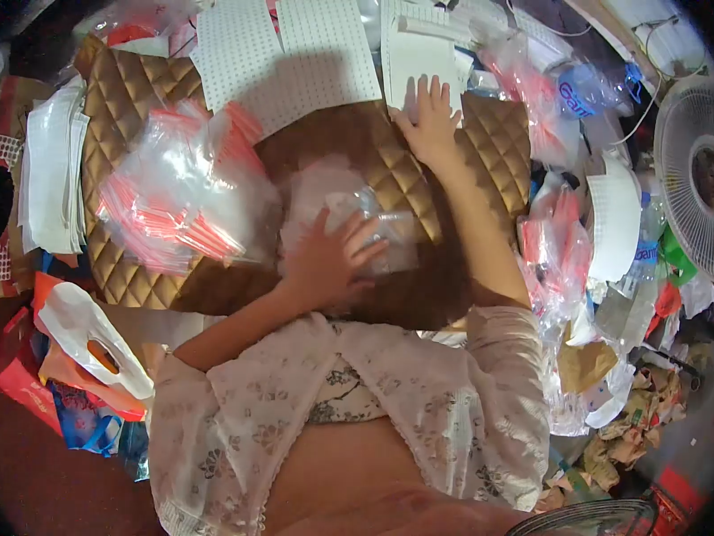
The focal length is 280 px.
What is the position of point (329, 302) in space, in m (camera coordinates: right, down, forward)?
(-0.036, 0.044, 0.353)

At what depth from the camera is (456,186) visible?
308mm

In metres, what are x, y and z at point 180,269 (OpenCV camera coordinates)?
(-0.257, 0.001, 0.341)

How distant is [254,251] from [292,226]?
0.064 meters

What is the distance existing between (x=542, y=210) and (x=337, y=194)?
0.364 m

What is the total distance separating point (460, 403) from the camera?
7.64 inches

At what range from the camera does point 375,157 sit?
1.241 ft

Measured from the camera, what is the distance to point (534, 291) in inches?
15.57

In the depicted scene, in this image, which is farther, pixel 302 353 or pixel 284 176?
pixel 284 176

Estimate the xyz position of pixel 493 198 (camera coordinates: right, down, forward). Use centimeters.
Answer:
(23.3, -11.8, 41.6)

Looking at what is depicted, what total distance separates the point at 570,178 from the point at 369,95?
0.410m

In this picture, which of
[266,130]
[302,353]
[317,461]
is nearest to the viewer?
[317,461]

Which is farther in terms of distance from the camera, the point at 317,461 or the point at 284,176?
the point at 284,176

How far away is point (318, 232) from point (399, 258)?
12.0 centimetres

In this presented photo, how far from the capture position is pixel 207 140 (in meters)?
0.309

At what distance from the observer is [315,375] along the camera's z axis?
23.0 centimetres

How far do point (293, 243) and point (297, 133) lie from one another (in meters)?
0.159

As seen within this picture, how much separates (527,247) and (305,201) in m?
0.370

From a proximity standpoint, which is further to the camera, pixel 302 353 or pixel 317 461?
pixel 302 353

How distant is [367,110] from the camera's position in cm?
36.8

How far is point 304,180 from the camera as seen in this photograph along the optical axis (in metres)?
0.357

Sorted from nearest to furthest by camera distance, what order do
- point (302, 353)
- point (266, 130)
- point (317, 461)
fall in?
point (317, 461) < point (302, 353) < point (266, 130)

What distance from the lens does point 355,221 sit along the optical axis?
36.9cm
